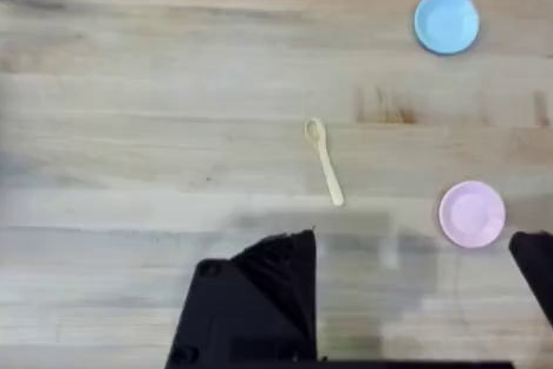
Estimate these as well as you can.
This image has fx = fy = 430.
the depth at the pink plate located at (x=470, y=207)?
a) 11.9 inches
b) 20.3 inches
b
Do you know how wide the pink plate located at (x=470, y=207) is?
a) 1.0 inches
b) 3.1 inches
c) 1.8 inches
d) 0.6 inches
b
